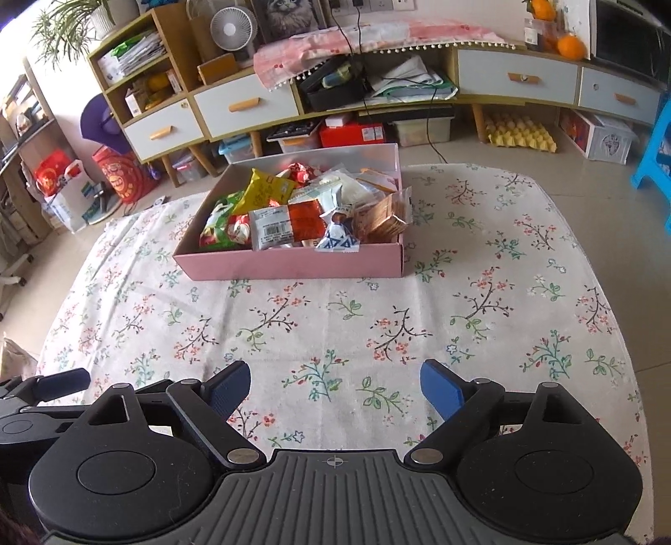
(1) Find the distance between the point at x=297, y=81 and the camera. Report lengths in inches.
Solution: Around 34.2 in.
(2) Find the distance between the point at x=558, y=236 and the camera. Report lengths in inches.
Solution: Around 11.3 in.
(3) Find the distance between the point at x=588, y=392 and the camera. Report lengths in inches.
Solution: Around 7.3 in.
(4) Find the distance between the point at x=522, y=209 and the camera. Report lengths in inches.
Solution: Around 12.8 in.
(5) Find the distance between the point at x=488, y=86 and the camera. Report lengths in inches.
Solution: Around 31.0 in.
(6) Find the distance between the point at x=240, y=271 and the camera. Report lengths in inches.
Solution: Around 12.9 in.
